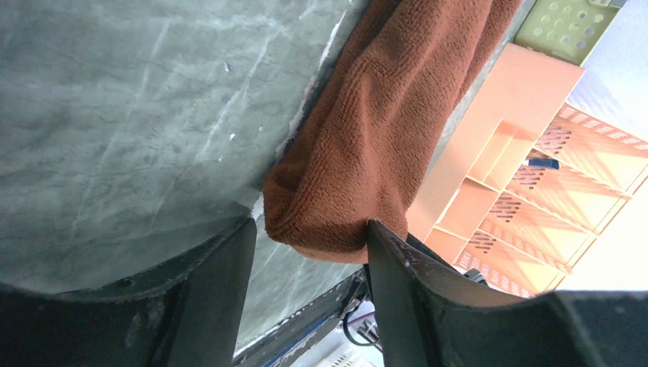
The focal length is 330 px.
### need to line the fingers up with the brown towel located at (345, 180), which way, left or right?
right

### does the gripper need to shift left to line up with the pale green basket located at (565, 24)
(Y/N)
N

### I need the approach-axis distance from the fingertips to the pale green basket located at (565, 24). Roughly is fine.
30 centimeters forward.

